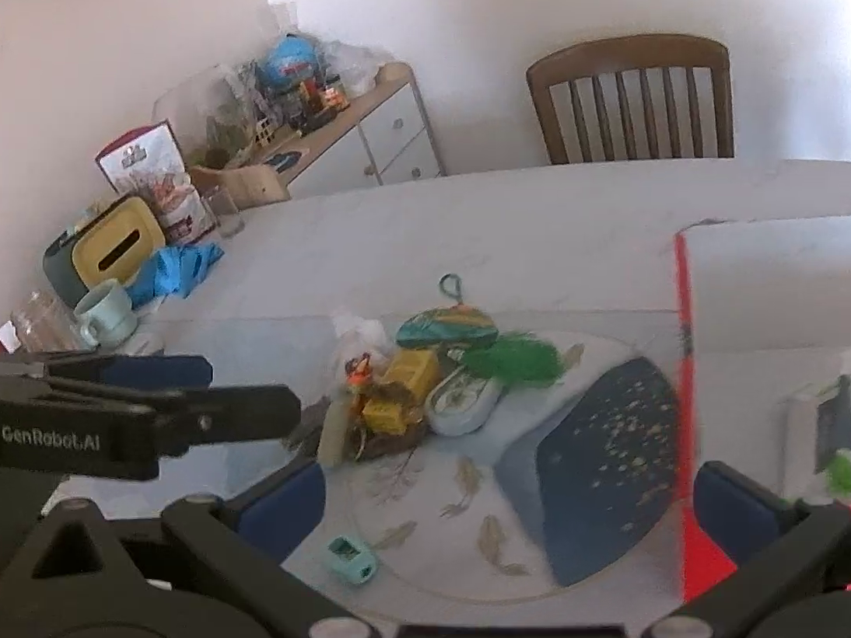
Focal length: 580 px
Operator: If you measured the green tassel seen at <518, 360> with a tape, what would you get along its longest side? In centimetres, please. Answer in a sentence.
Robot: The physical length of the green tassel seen at <518, 360> comes to roughly 8.0cm.
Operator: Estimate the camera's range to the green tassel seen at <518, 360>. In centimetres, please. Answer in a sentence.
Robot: The camera is separated from the green tassel seen at <518, 360> by 45.1cm.
